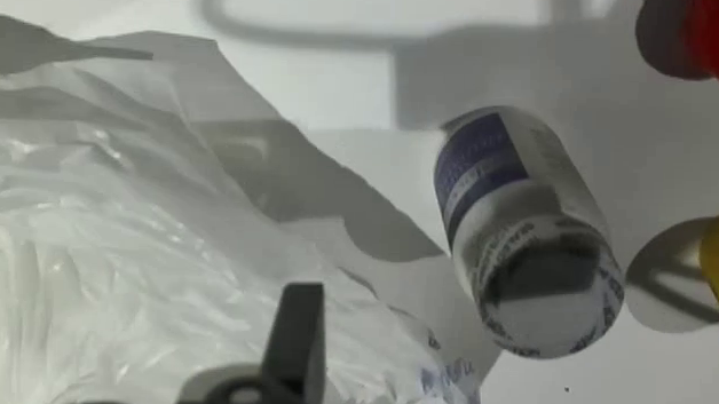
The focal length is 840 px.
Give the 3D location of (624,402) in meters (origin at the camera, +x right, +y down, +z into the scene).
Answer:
(0.114, 0.086, 0.356)

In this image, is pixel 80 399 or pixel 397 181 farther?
pixel 80 399

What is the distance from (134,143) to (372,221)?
0.11m

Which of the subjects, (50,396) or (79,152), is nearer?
(79,152)

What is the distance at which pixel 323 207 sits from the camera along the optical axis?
12.05 inches

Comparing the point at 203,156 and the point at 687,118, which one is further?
the point at 687,118

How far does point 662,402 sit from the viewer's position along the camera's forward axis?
35.7 centimetres

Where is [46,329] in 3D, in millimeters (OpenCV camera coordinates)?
(-117, 48, 320)

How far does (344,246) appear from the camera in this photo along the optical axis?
31.5 cm

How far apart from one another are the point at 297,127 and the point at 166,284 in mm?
70

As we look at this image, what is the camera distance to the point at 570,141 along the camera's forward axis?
295mm

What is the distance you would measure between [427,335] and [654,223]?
103mm

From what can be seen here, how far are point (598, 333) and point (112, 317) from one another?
17.8cm

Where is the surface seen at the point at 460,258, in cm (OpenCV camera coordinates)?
(2.9, 1.6, 24.2)

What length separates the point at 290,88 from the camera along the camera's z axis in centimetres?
28.3

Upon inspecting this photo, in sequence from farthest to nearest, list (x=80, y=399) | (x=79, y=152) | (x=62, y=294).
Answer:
1. (x=80, y=399)
2. (x=62, y=294)
3. (x=79, y=152)

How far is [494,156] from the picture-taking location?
0.26 meters

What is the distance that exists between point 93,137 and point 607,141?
17.3 cm

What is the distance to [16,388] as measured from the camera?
0.33 metres

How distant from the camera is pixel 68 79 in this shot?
0.783ft

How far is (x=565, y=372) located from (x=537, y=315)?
131 millimetres

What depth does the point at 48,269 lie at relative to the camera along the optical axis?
30.6 cm

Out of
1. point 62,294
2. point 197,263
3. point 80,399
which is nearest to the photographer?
point 197,263
